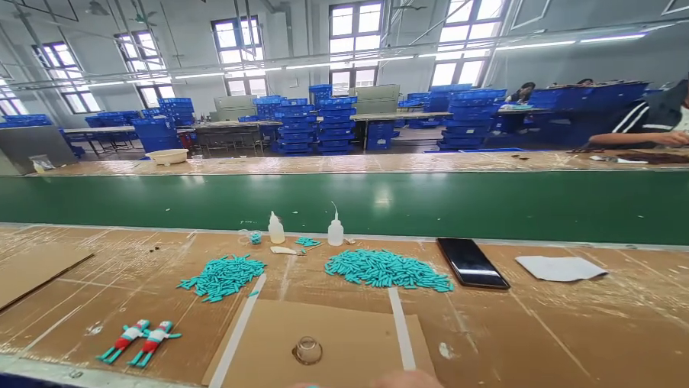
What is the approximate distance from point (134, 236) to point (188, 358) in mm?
502

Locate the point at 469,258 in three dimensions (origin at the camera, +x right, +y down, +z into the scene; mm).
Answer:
(256, 181, 560)

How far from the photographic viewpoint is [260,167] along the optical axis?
1276 millimetres

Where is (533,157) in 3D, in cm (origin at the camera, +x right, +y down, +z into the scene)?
(92.0, -23.7, 144.0)

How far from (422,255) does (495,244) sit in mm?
187

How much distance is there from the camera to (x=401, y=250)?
57.7 cm

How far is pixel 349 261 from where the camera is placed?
50.6cm

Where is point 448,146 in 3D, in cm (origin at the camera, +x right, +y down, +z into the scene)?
(167.7, -103.4, 450.2)

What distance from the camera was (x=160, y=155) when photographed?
142.0cm

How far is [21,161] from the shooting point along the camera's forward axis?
1210 mm

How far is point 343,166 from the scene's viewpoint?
1264mm

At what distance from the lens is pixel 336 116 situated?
12.086 feet

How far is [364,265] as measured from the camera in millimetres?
497

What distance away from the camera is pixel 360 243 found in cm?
58.8

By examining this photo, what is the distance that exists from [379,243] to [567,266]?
353 mm

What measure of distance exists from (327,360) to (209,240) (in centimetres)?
44.1
